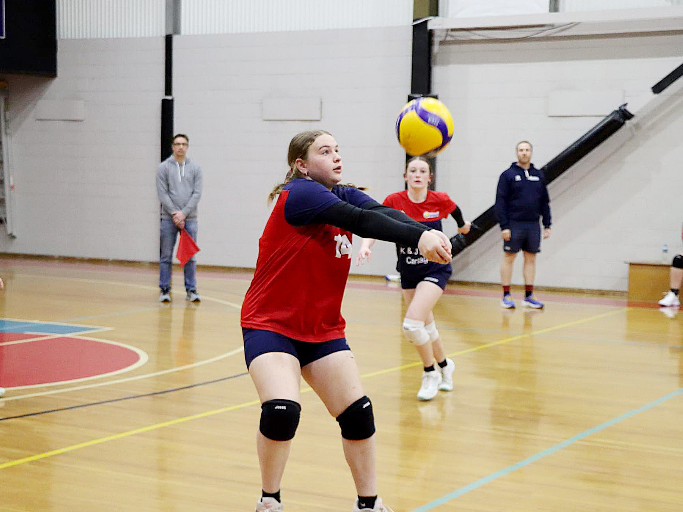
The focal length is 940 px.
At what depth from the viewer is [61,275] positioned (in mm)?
13943

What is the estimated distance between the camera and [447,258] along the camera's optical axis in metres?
3.16

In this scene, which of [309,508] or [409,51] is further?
[409,51]

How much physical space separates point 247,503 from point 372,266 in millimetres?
10668

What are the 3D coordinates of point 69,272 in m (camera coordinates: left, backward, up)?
(4.21, -14.48, -0.25)

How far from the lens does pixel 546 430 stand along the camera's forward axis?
5.55 meters

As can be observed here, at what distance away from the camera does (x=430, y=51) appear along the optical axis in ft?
45.4

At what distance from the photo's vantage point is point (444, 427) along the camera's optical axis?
18.4ft

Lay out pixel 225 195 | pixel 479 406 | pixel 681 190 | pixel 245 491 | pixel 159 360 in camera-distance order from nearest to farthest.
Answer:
1. pixel 245 491
2. pixel 479 406
3. pixel 159 360
4. pixel 681 190
5. pixel 225 195

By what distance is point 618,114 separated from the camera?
41.4ft

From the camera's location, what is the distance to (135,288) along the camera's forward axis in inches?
490

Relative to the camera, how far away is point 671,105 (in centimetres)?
1260

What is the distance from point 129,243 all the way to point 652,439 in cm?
1219

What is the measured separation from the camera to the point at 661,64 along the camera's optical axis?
12602 mm

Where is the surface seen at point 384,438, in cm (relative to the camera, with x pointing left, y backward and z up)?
(-24, -531, -103)

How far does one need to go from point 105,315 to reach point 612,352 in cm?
512

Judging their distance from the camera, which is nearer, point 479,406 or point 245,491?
point 245,491

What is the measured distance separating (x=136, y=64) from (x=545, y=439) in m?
12.4

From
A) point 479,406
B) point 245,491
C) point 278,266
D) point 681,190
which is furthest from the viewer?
point 681,190

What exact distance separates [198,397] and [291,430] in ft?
9.61

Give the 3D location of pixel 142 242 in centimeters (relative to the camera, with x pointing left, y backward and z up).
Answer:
(342, -1608, 24)

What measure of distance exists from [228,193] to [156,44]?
285 centimetres

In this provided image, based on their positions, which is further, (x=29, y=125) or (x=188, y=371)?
(x=29, y=125)
